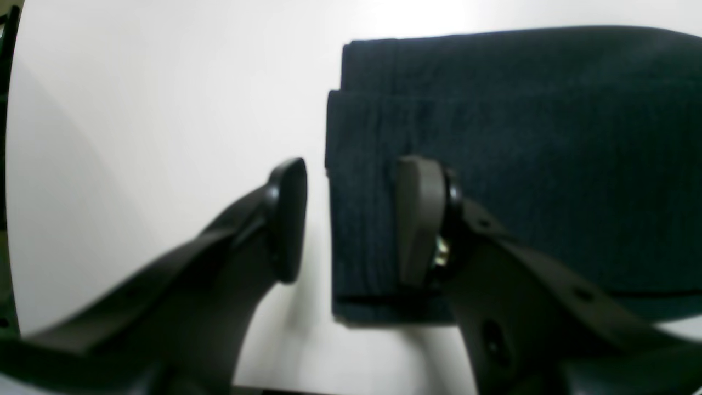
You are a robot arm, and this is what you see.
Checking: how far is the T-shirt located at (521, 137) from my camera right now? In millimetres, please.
128 mm
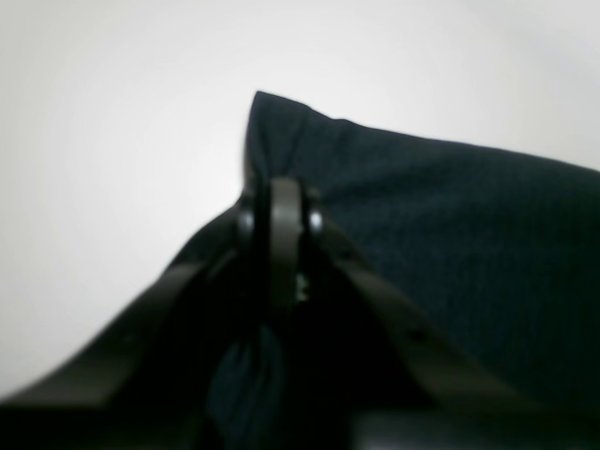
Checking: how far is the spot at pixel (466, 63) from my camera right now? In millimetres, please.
175 mm
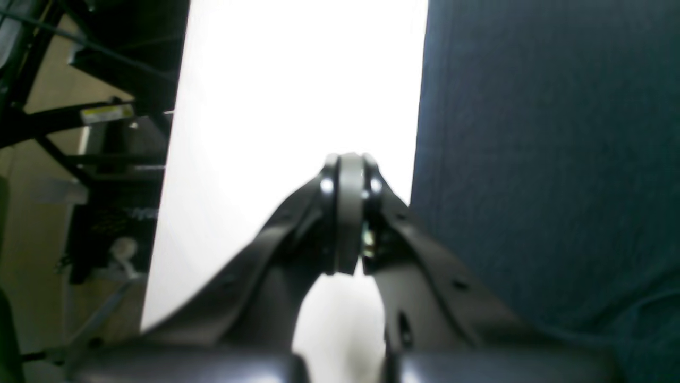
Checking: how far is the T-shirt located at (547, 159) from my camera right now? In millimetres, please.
186 mm
